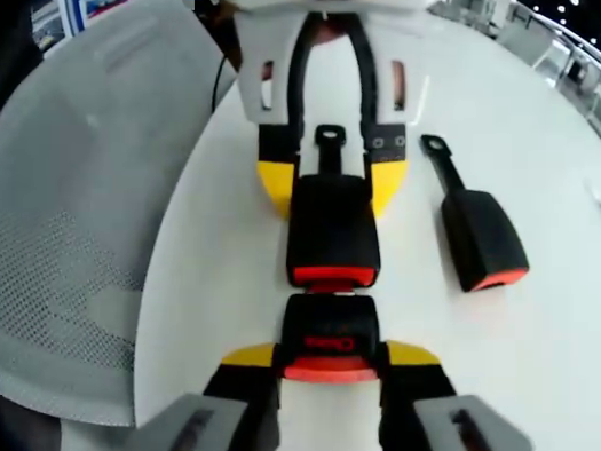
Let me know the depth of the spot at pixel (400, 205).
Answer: It's about 0.168 m away.
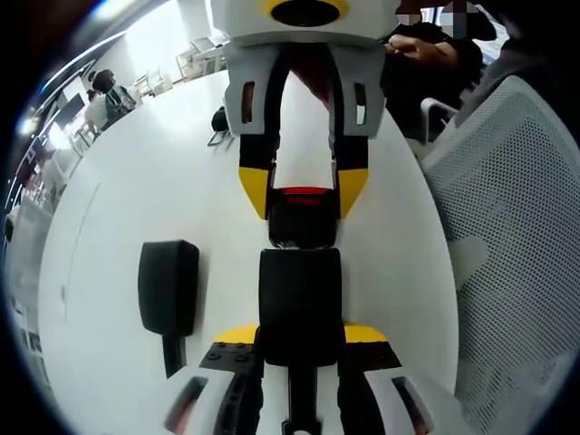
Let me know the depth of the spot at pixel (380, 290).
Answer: It's about 0.129 m away.
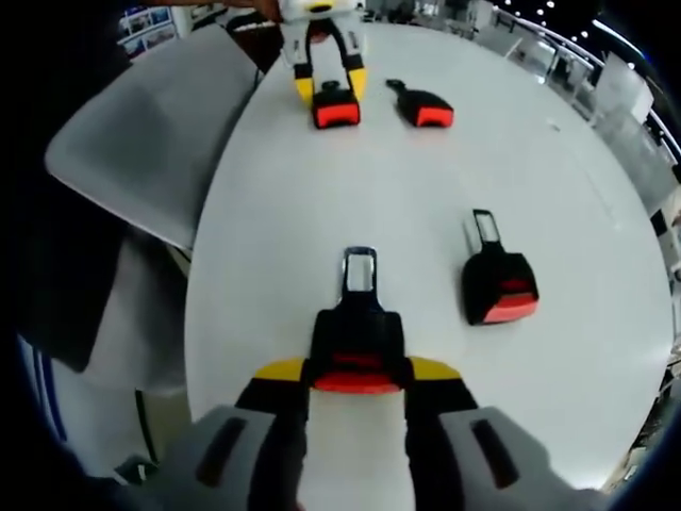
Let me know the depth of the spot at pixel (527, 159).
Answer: It's about 0.202 m away.
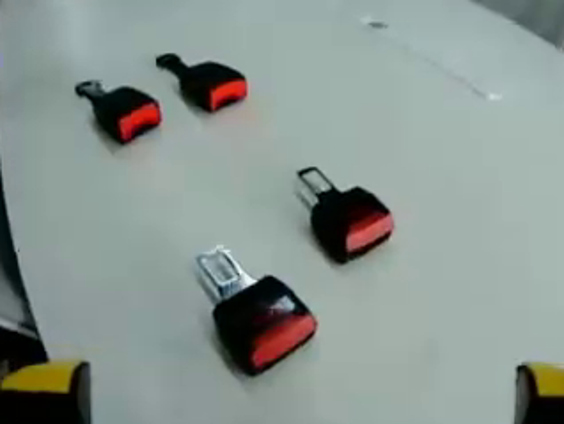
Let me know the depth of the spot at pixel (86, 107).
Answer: It's about 0.370 m away.
